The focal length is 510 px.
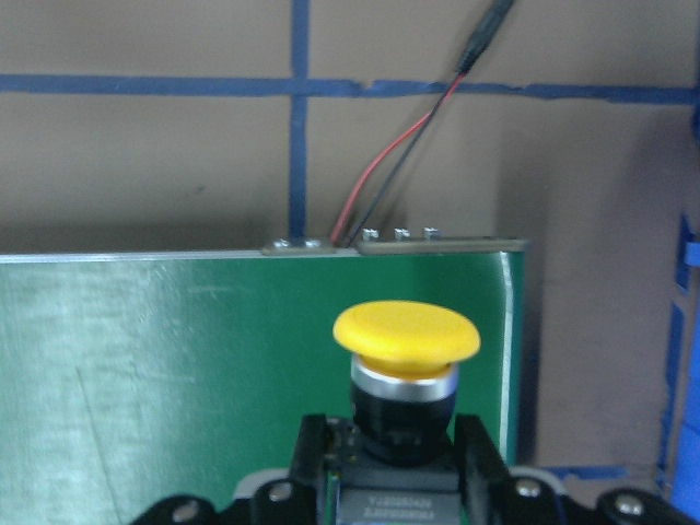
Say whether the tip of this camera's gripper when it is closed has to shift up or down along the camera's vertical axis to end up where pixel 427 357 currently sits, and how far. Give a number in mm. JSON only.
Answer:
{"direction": "up", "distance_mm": 33}

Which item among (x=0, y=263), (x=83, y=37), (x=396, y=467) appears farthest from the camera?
(x=83, y=37)

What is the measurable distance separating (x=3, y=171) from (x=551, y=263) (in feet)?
1.07

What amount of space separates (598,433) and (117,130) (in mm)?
350

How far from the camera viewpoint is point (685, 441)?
0.32 m

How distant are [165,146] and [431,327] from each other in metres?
0.21

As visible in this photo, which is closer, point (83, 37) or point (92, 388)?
point (92, 388)

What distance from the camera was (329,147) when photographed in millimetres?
294

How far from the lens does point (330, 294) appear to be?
9.22 inches

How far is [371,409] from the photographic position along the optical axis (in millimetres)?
142

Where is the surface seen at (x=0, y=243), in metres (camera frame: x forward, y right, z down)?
(0.290, -0.206, -0.009)

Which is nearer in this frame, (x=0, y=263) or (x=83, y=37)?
(x=0, y=263)

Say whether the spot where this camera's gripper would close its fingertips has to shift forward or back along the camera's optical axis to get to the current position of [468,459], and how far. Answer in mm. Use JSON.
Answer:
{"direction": "back", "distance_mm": 23}

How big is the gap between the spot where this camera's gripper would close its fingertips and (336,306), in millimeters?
87

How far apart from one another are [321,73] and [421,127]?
0.07 m

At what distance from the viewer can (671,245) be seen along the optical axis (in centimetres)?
31.3

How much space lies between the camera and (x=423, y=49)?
0.29 m

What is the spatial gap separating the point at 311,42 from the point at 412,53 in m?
0.06

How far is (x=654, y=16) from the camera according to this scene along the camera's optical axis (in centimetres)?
29.3

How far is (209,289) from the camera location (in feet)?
0.76

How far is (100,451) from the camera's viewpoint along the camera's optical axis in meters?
0.24

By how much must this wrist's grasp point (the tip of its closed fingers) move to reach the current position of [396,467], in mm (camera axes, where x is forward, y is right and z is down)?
(-22, 0, -3)

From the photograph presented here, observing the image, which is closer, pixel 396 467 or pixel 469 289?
pixel 396 467

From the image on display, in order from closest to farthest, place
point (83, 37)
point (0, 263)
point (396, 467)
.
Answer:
point (396, 467)
point (0, 263)
point (83, 37)

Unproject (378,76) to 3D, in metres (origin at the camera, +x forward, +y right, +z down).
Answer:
(0.290, 0.013, -0.105)

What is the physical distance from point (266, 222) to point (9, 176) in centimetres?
14.7

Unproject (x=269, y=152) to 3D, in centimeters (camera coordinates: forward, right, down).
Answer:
(29.2, -5.0, -6.2)
